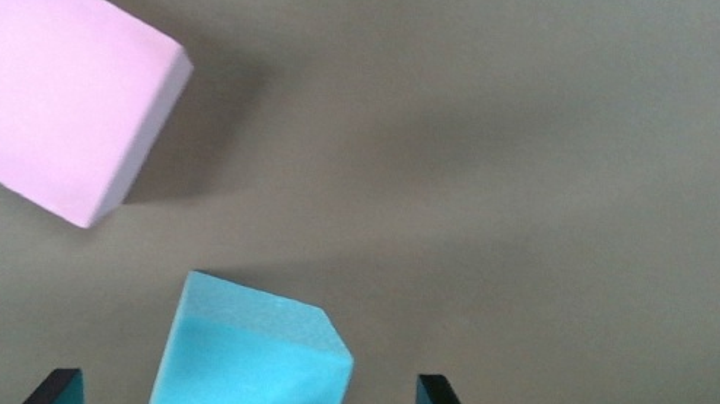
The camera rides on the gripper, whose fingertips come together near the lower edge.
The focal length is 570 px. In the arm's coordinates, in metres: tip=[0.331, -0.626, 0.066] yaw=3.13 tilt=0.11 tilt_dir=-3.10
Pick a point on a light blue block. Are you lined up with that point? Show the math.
Light blue block: at (257, 363)
Spot straight below the gripper: (248, 381)
Error right in the picture ≈ 0.003 m
Error up in the picture ≈ 0.005 m
Picture right, in the arm's axes = (cos(yaw), sin(yaw)) = (cos(3.13), sin(3.13)) = (-1.000, 0.012)
Picture up, in the arm's axes = (-sin(yaw), cos(yaw)) = (-0.012, -1.000)
Move = error right × picture right + error up × picture up = 0.003 × (-1.000, 0.012) + 0.005 × (-0.012, -1.000) = (-0.003, -0.005) m
Goal = tip + move = (0.331, -0.626) + (-0.003, -0.005) = (0.328, -0.631) m
Length of the move = √((-0.003)² + (-0.005)²) = 0.006 m
Lined up (within 0.02 m)? 0.006 < 0.02, so yes
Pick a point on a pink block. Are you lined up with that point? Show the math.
Pink block: at (50, 94)
Spot straight below the gripper: (248, 381)
Error right in the picture ≈ -0.055 m
Error up in the picture ≈ 0.090 m
Picture right, in the arm's axes = (cos(yaw), sin(yaw)) = (cos(3.13), sin(3.13)) = (-1.000, 0.012)
Picture up, in the arm's axes = (-sin(yaw), cos(yaw)) = (-0.012, -1.000)
Move = error right × picture right + error up × picture up = -0.055 × (-1.000, 0.012) + 0.090 × (-0.012, -1.000) = (0.054, -0.091) m
Goal = tip + move = (0.331, -0.626) + (0.054, -0.091) = (0.385, -0.717) m
Length of the move = √(0.054² + (-0.091)²) = 0.106 m
Lined up (within 0.02 m)? 0.106 ≥ 0.02, so no
